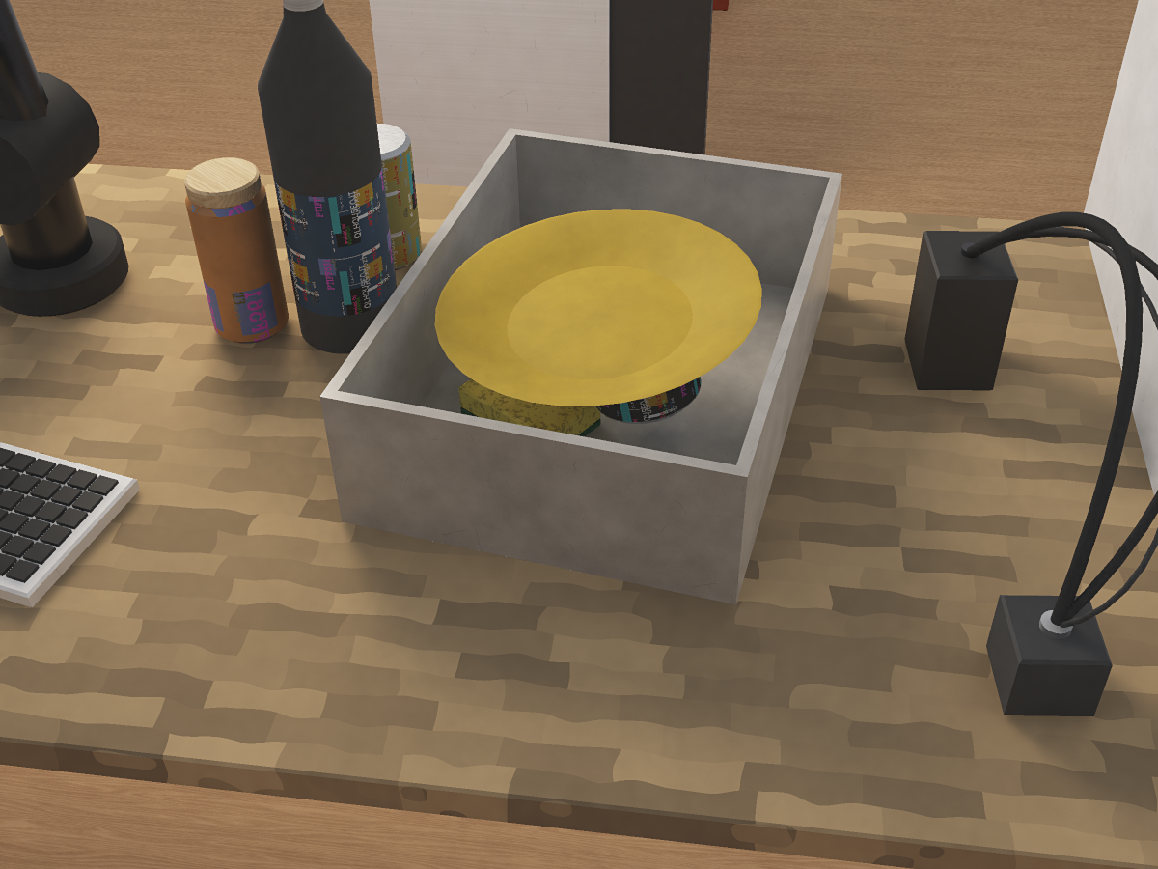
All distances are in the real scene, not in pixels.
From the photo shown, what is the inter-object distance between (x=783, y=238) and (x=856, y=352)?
0.12 metres

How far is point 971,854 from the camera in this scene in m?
0.82

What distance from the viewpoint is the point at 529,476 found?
0.94 meters

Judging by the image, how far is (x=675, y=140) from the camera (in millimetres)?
2571

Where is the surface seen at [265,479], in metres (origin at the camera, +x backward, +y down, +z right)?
(-1.068, 0.035, -0.242)

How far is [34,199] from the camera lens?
3.803 feet

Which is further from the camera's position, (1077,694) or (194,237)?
(194,237)

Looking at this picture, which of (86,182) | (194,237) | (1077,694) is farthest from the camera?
(86,182)

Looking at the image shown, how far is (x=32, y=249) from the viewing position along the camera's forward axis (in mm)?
1218

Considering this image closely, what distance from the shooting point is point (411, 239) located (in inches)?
50.19

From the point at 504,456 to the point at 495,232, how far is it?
1.155ft

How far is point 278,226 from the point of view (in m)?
1.35

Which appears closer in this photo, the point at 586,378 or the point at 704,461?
the point at 704,461

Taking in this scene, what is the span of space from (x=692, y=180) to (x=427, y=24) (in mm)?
1419

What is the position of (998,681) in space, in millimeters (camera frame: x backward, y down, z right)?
(-897, 160, 273)

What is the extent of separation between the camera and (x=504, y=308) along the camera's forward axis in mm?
1083

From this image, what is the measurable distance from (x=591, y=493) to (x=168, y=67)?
289.8cm
